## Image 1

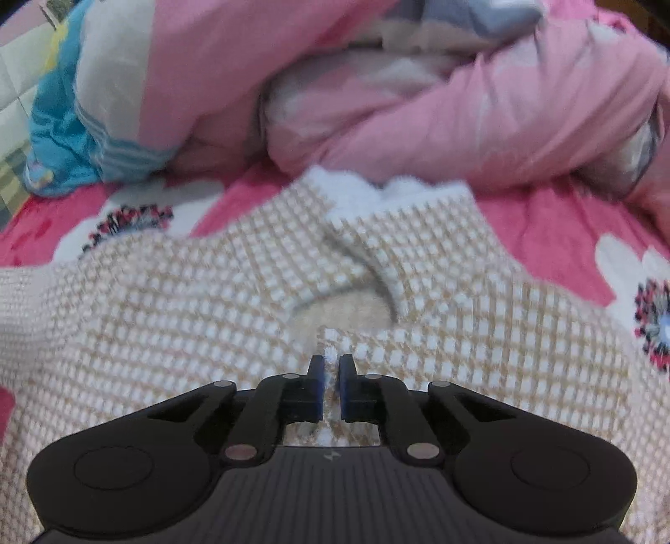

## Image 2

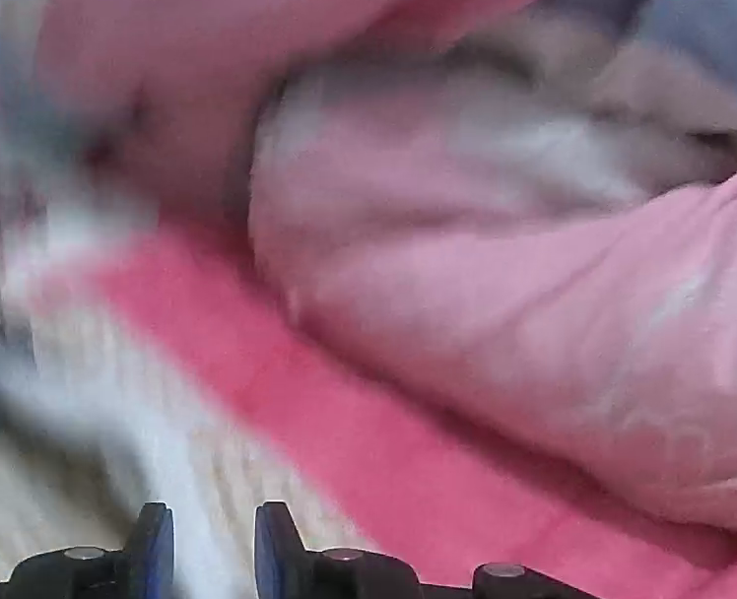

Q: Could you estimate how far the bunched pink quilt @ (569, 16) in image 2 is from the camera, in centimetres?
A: ~26.1 cm
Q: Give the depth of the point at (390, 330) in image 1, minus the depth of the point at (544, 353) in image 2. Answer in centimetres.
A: -8.7 cm
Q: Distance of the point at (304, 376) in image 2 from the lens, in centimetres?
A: ~32.4 cm
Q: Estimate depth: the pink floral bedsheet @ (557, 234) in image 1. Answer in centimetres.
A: ~24.3 cm
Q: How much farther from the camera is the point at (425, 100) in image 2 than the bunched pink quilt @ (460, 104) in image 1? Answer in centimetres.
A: 8.2 cm
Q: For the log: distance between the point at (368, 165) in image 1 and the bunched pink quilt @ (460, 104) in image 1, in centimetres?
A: ~9.9 cm
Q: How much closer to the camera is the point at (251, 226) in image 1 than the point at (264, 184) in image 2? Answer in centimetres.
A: 8.7 cm
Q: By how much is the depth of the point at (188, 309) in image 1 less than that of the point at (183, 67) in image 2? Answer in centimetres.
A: 9.9 cm
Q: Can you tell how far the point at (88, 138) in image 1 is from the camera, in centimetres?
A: ~30.5 cm
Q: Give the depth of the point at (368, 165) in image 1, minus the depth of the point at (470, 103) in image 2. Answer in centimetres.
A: -4.0 cm
